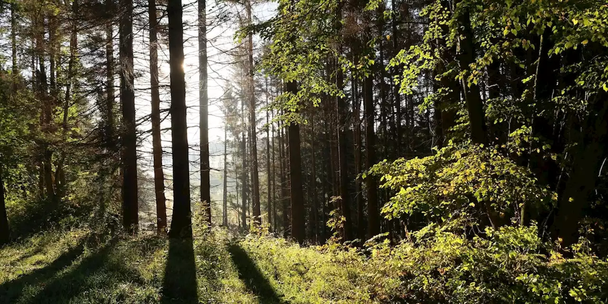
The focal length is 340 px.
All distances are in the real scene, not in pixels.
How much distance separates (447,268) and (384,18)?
3.76 metres

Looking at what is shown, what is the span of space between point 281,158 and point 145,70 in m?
18.4

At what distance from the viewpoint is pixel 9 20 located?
14.3 m

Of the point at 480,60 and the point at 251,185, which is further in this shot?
the point at 251,185

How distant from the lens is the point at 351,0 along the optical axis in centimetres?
1090

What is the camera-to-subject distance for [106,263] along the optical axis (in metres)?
6.29

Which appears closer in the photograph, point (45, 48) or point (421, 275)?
point (421, 275)

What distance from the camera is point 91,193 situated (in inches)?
526

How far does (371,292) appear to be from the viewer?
5668 millimetres

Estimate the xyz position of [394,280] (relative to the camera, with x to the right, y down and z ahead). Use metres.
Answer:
(1.48, 2.09, 5.54)

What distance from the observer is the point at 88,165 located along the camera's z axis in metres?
11.9

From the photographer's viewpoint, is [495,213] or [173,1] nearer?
[495,213]

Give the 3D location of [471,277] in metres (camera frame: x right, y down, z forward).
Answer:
(2.35, 1.76, 4.78)

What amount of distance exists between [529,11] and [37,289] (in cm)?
724

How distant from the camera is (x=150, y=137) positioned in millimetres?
13133

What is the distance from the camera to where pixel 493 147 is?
196 inches

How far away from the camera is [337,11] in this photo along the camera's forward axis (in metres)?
4.82

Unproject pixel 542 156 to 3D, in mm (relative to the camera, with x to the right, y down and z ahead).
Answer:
(3644, 62, 5191)

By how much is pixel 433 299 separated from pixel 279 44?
4.31m

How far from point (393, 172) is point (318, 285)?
2.47m

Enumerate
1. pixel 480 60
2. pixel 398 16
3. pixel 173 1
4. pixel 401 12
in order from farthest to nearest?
pixel 401 12 → pixel 173 1 → pixel 398 16 → pixel 480 60

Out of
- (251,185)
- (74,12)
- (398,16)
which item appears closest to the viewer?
(398,16)

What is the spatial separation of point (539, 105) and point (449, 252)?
8.28ft
